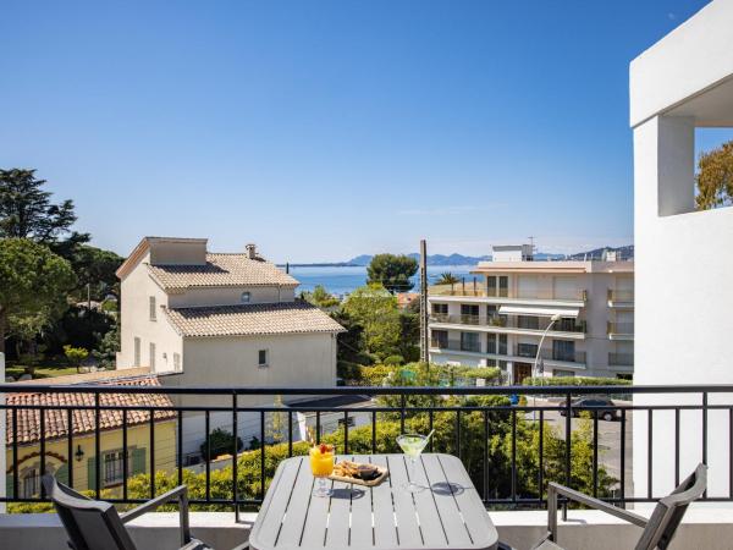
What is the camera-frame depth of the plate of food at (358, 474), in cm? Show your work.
Edges: (333, 468), (386, 478)
True size across the line of sight ~ 23.1 cm
Size in the image = sqrt((386 - 333)**2 + (478 - 468)**2) = 54 px
Focal length ~ 520 px
Depth = focal length * true size / size in the image = 520 * 23.1 / 54 = 222.4 cm
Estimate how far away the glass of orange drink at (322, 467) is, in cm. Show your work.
Edges: (322, 443), (322, 496)
True size across the line of sight ~ 22.4 cm
Size in the image = 496 - 443 = 53 px
Depth = focal length * true size / size in the image = 520 * 22.4 / 53 = 219.8 cm
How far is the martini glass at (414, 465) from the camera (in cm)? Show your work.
Edges: (414, 433), (421, 491)
True size across the line of sight ~ 25.1 cm
Size in the image = sqrt((421 - 414)**2 + (491 - 433)**2) = 58 px
Depth = focal length * true size / size in the image = 520 * 25.1 / 58 = 225.0 cm
